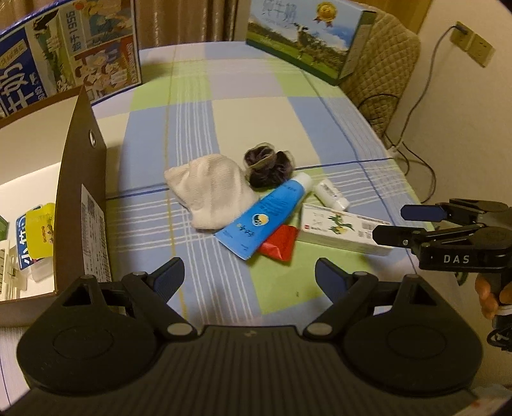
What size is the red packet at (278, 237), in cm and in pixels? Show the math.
Actual size ≈ 4.0 cm
Opposite edges: (273, 259), (282, 224)
Size in the image = √((282 − 273)² + (259 − 224)²) = 36 px
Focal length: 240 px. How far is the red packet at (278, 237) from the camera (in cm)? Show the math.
Distance from the camera = focal length × actual size ÷ size in the image = 240 × 4.0 ÷ 36 = 26.7 cm
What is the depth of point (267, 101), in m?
0.410
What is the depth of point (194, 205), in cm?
25.2
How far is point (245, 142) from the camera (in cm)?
34.8
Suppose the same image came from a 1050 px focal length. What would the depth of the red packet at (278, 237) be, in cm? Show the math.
Distance from the camera = focal length × actual size ÷ size in the image = 1050 × 4.0 ÷ 36 = 116.7 cm
